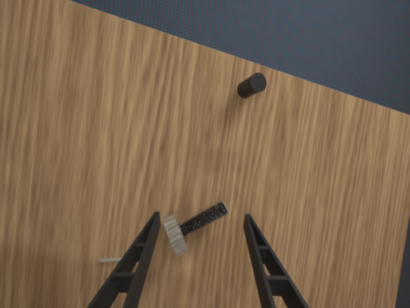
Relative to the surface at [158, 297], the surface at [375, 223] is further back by 0.147 meters.
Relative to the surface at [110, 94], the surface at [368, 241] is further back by 0.176 meters.
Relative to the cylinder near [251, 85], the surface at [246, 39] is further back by 0.701 meters.
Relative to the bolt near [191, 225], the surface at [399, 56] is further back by 1.130 meters.
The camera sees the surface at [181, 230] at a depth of 0.215 meters.
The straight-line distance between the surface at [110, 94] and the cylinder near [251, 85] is 0.176 meters.
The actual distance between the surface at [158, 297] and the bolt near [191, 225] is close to 0.121 meters.
